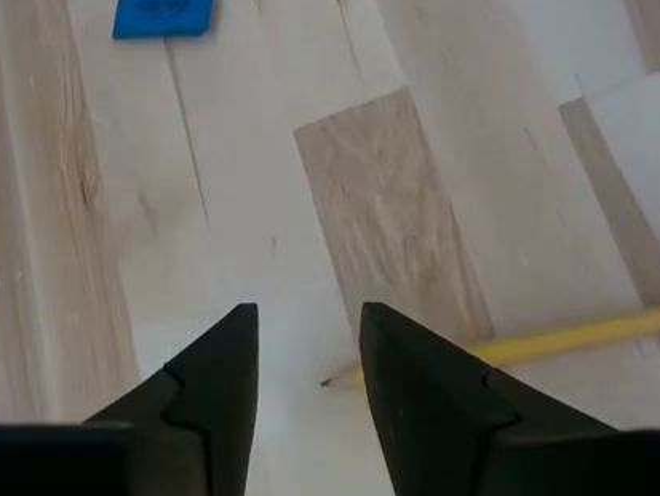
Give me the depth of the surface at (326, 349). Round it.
Estimated at 7 inches.
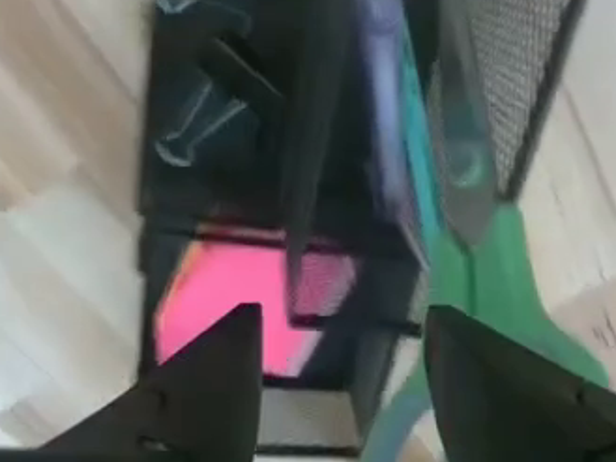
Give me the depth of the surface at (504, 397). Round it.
Estimated at 3 inches.
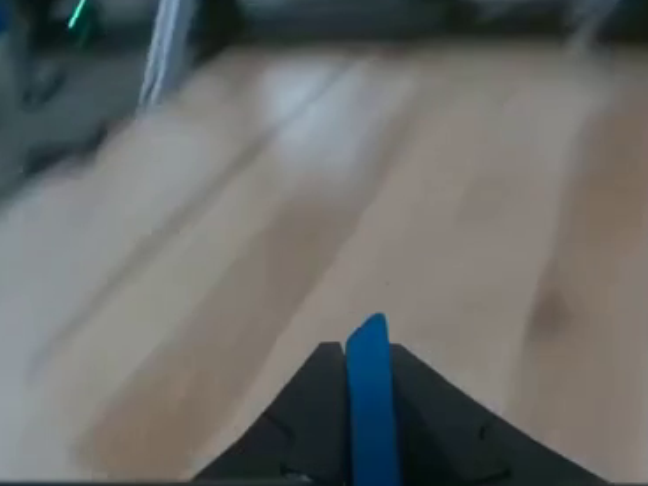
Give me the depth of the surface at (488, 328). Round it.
Estimated at 8 inches.
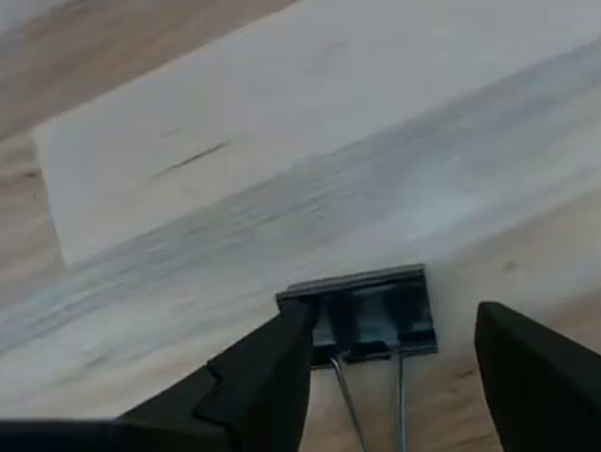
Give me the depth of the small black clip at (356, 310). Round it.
Estimated at 5 inches.
